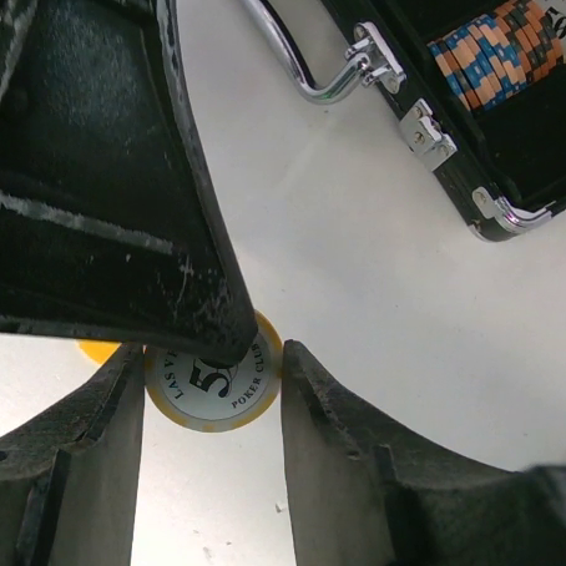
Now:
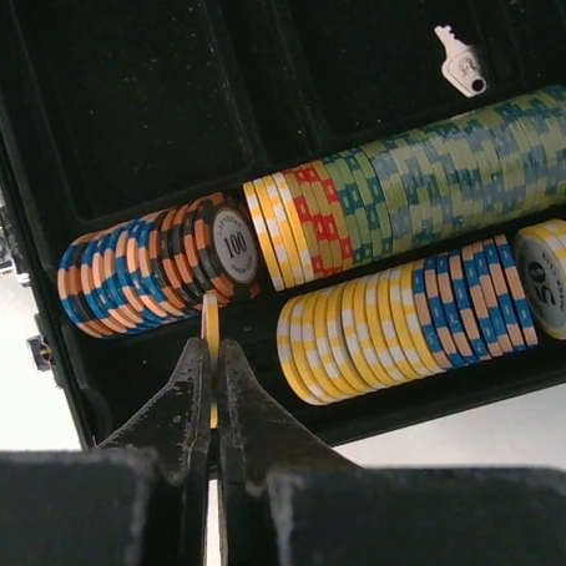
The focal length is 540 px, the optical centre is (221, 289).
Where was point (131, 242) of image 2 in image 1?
[483, 27]
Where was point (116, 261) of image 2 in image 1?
[479, 40]
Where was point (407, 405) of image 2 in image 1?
out of view
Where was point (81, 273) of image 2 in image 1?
[455, 55]
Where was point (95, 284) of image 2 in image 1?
[470, 59]
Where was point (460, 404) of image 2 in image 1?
out of view
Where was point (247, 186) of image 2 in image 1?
out of view
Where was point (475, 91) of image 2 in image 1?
out of view
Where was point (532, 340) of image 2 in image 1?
out of view
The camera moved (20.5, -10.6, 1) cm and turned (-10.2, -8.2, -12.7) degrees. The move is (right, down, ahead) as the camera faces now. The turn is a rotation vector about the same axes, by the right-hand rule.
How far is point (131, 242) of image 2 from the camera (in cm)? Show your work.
Same point in image 1: (483, 27)
Lens distortion: small
With the camera's turn undone = (483, 27) rotated by (10.2, 8.2, 12.7) degrees = (699, -48)
Parallax in x = 699 - 131 = 568 px
Pixels from centre = 699 - 221 = 478 px
Depth = (focal length * move right - pixels from centre * move ahead) / parallax = (540 * 20.5 - 478 * 1) / 568 = (11070 - 478) / 568 = 10592 / 568 = 18.6 cm
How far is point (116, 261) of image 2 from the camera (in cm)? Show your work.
Same point in image 1: (479, 40)
Lens distortion: small
With the camera's turn undone = (479, 40) rotated by (10.2, 8.2, 12.7) degrees = (688, -32)
Parallax in x = 688 - 116 = 572 px
Pixels from centre = 688 - 221 = 467 px
Depth = (focal length * move right - pixels from centre * move ahead) / parallax = (540 * 20.5 - 467 * 1) / 572 = (11070 - 467) / 572 = 10603 / 572 = 18.5 cm
